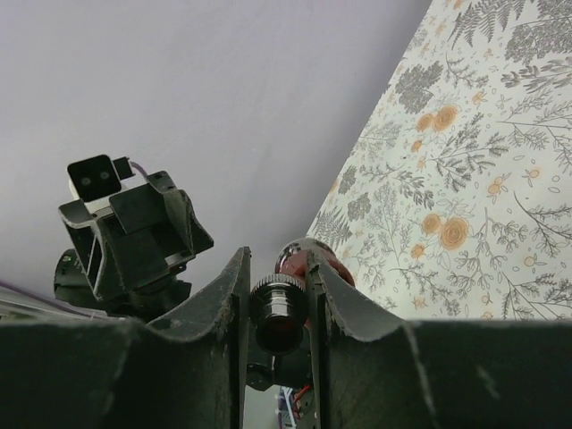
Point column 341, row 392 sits 0.065 m from the camera.
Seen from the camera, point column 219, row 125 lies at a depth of 0.705 m.
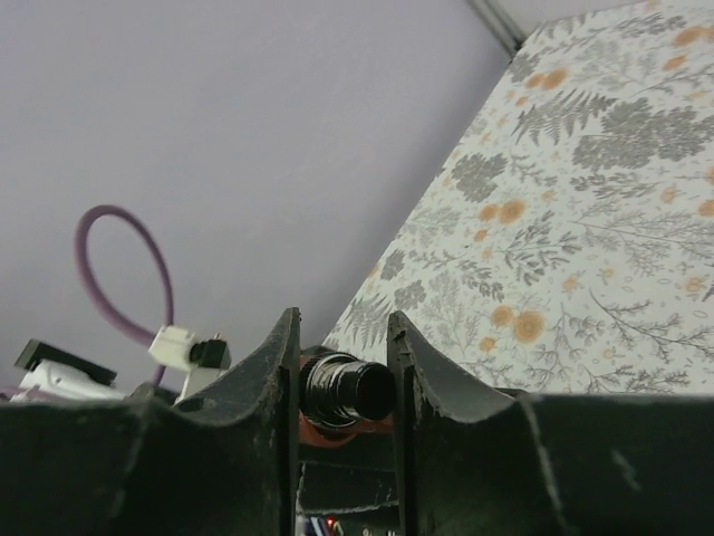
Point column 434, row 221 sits 0.732 m from the camera.
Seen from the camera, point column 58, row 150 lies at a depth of 0.611 m.
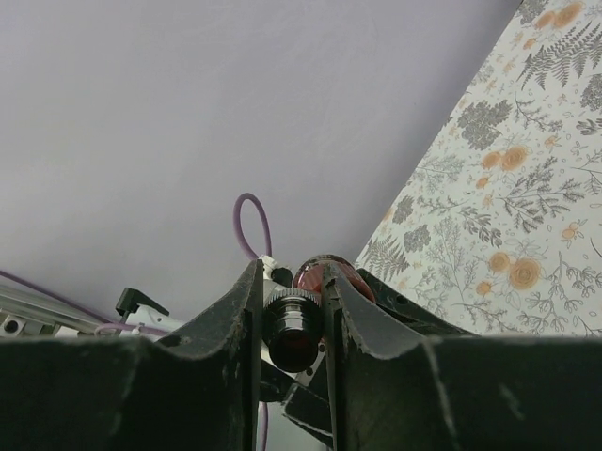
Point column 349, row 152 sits 0.772 m from the camera.
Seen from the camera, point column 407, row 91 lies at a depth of 0.747 m.
